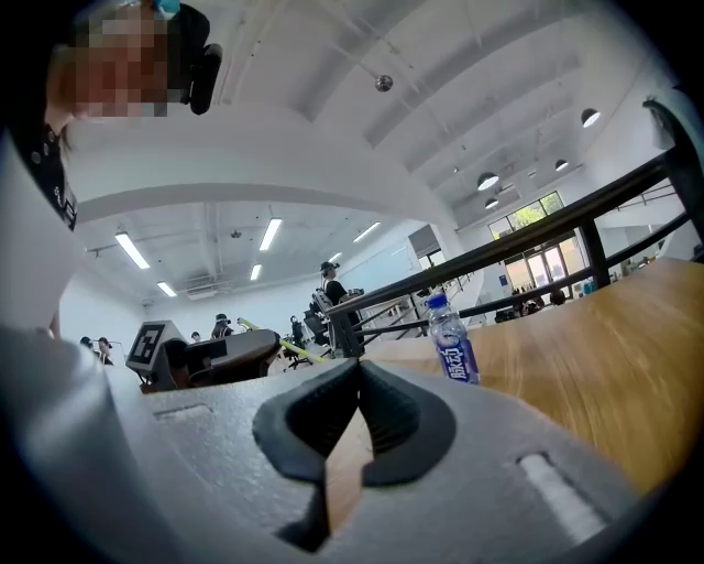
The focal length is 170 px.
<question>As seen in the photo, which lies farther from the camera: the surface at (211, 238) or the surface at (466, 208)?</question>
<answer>the surface at (466, 208)</answer>
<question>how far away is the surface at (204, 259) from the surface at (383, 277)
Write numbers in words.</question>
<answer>five hundred thirty-one centimetres</answer>
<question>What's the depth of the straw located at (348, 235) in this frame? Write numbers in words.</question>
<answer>not in view</answer>
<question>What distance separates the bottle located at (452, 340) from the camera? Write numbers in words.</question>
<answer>twenty-seven centimetres</answer>
